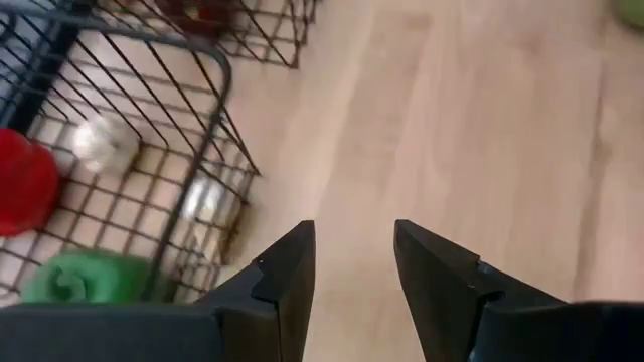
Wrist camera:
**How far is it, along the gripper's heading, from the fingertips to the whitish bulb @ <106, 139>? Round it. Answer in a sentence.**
The whitish bulb @ <106, 139> lies ahead of the gripper tips, along the gripper axis, by 16 cm.

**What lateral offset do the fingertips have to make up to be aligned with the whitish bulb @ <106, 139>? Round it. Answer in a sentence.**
The lateral move that lines the hand up with the whitish bulb @ <106, 139> is 19 cm to the left.

